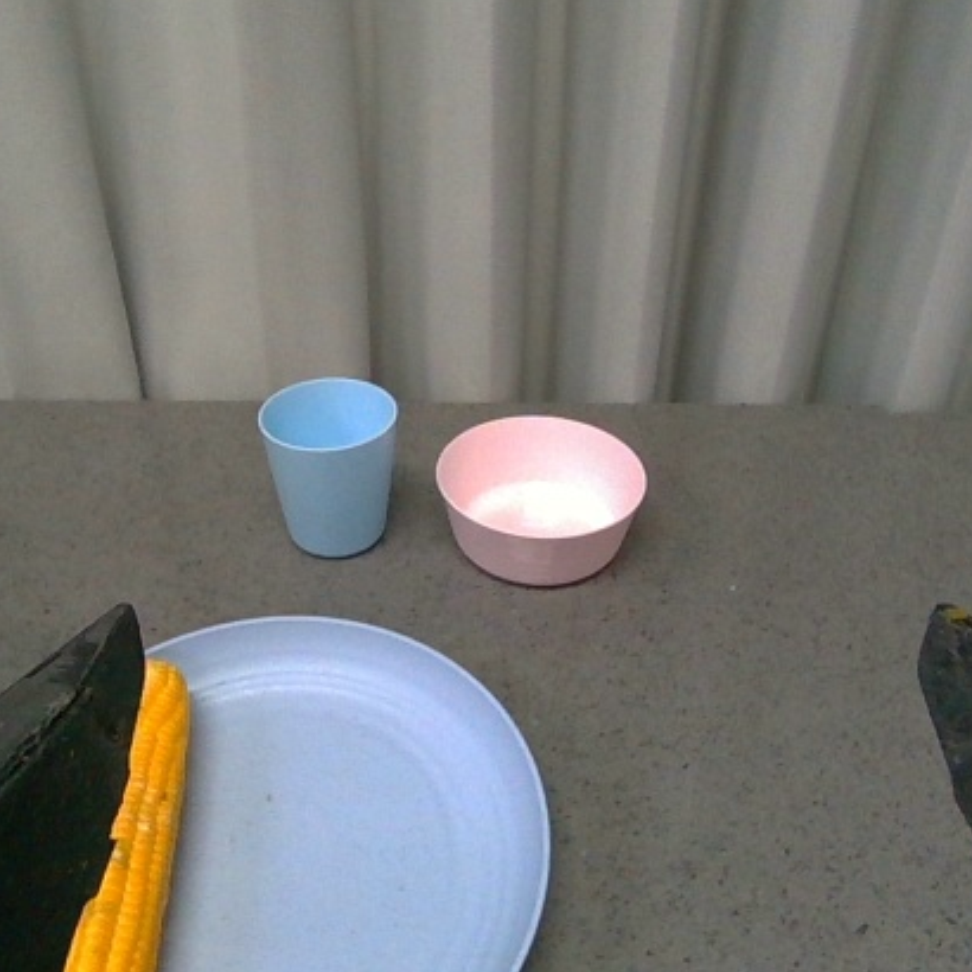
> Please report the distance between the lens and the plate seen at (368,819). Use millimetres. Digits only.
392
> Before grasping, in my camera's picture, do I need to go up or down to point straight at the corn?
down
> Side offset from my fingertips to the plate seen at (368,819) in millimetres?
left: 36
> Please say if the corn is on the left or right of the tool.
left
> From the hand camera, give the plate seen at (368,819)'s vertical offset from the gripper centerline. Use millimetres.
down: 272
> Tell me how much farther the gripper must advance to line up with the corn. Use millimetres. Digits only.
107
